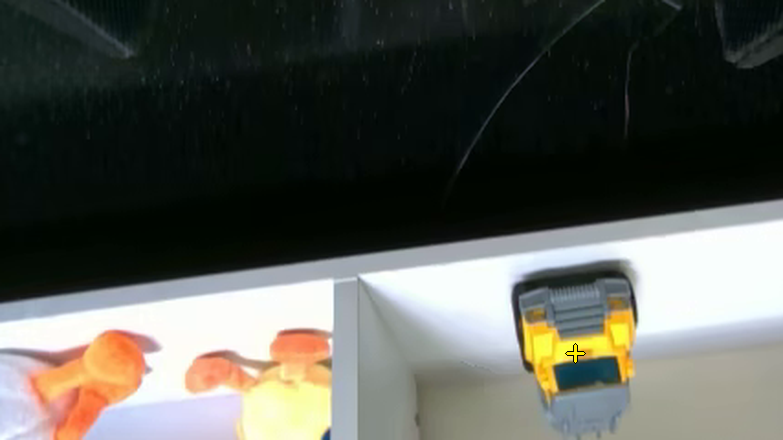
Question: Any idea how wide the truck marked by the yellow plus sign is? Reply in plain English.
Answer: The truck marked by the yellow plus sign: about 5.5 centimeters.

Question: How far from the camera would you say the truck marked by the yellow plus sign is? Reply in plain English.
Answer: 29.5 centimeters.

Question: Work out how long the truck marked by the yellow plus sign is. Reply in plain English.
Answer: Roughly 8.5 centimeters.

